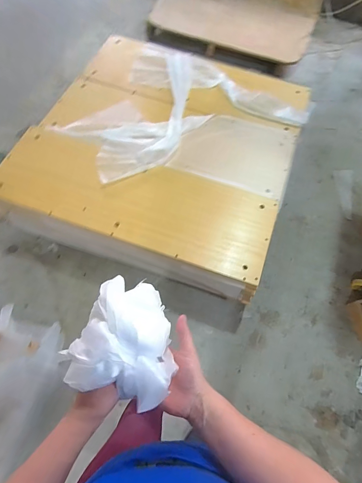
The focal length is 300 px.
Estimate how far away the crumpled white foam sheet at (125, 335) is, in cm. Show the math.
Edges: (121, 276), (80, 392)
Real size ≈ 17.2 cm
Size in pixels = √((121 - 80)² + (392 - 276)²) = 123 px
Depth = focal length · real size / size in pixels = 300 · 17.2 / 123 = 42.0 cm
